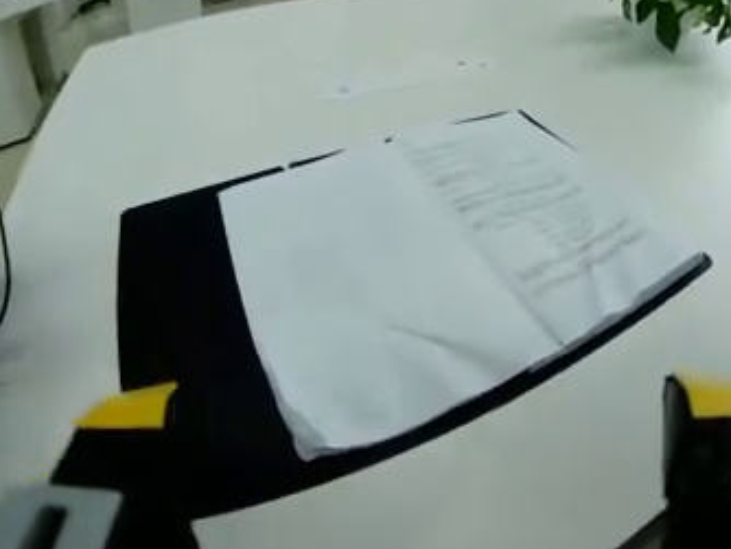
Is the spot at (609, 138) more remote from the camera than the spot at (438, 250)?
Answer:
Yep.
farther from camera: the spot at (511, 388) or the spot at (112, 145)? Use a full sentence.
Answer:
Between the spot at (511, 388) and the spot at (112, 145), the one lying at greater depth is the spot at (112, 145).
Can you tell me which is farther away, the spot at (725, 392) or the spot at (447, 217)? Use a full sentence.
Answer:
Comparing the spot at (447, 217) and the spot at (725, 392), the more distant object is the spot at (447, 217).
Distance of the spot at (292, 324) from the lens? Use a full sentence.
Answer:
The depth of the spot at (292, 324) is 13.2 inches.
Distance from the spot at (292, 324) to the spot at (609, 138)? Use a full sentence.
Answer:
The distance from the spot at (609, 138) to the spot at (292, 324) is 17.0 inches.
